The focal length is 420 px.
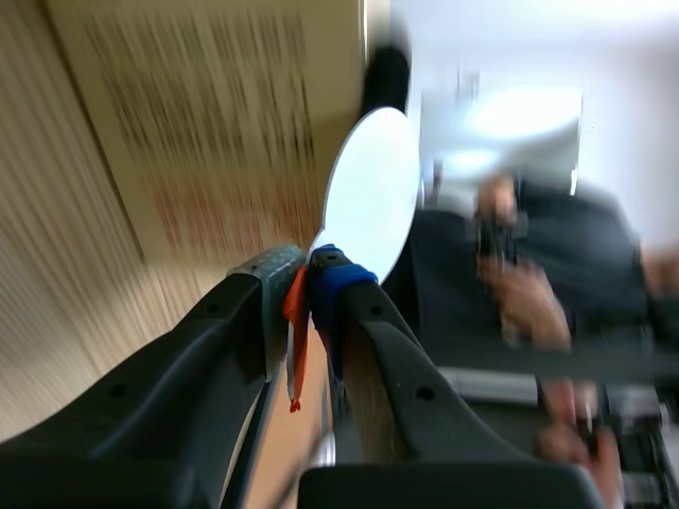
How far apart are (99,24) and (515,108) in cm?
269.6

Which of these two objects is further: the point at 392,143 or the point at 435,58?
the point at 435,58

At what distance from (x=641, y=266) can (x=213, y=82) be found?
1.068 m

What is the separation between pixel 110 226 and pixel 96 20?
0.076 metres

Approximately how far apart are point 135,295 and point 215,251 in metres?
0.045

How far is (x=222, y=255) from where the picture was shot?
0.178 meters

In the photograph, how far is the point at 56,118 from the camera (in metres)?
0.138

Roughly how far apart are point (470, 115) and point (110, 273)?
270.8cm

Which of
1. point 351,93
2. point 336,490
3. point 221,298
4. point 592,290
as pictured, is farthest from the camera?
point 592,290

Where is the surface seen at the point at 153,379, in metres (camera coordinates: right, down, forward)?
(-0.029, 0.019, 0.062)

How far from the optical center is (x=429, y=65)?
2457 mm

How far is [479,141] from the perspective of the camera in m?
2.759

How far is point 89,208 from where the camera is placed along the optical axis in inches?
6.14

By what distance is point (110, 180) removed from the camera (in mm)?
165

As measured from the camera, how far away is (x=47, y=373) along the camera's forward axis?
0.142 meters

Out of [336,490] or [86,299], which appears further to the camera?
[86,299]

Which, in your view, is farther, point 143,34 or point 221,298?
point 143,34

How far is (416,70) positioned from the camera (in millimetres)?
2474

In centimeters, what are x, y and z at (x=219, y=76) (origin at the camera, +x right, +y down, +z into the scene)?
(-4.1, -5.6, 13.2)

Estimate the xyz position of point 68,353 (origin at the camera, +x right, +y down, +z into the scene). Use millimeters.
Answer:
(-102, 37, 150)

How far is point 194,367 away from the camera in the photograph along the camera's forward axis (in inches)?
2.69

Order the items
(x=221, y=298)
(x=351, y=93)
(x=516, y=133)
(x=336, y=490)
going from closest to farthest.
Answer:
1. (x=336, y=490)
2. (x=221, y=298)
3. (x=351, y=93)
4. (x=516, y=133)

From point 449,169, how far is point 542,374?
230.6cm
